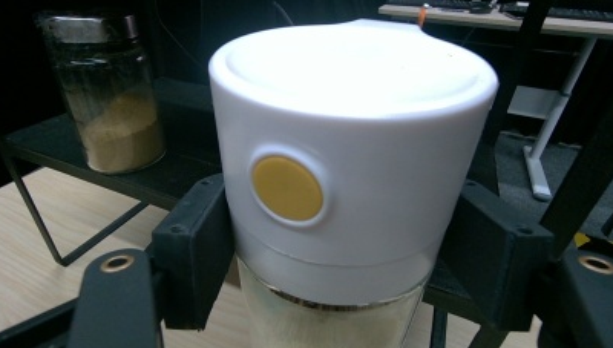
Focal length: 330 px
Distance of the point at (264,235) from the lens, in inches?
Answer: 2.8 in
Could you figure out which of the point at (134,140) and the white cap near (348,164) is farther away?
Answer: the point at (134,140)
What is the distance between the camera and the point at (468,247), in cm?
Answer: 8.1 cm
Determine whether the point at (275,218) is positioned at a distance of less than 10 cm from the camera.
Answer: yep
